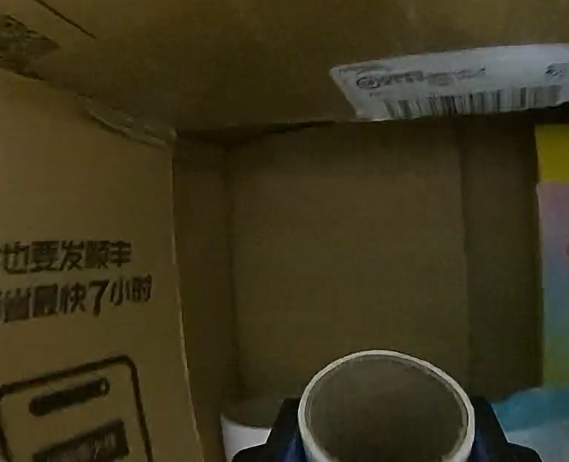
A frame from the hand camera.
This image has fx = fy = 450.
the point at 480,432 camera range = 9 centimeters.
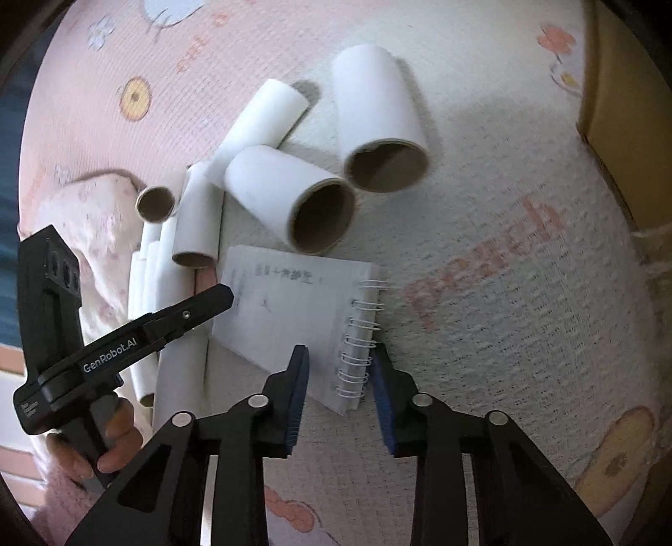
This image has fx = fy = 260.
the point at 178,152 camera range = 27 centimeters.
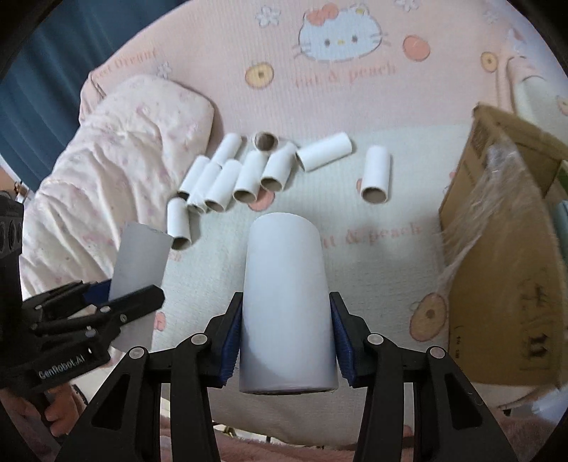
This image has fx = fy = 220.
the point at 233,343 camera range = 8 centimeters.
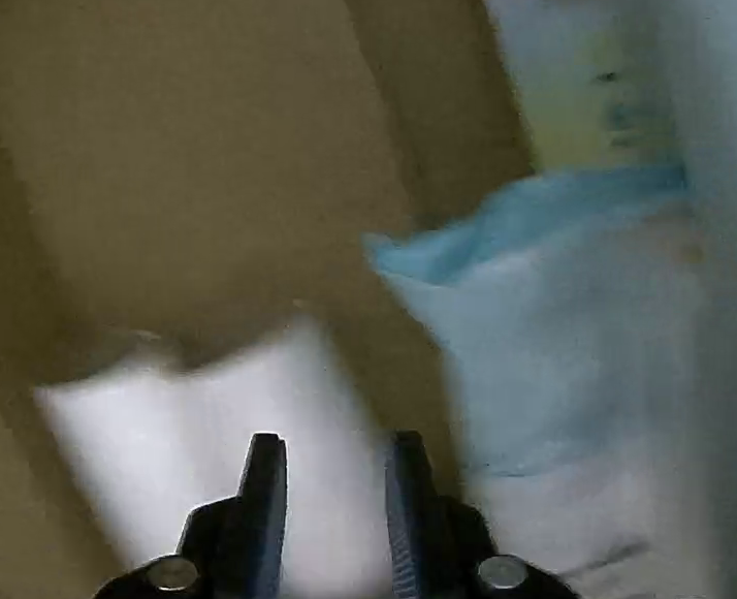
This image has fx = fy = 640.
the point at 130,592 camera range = 7 centimeters.
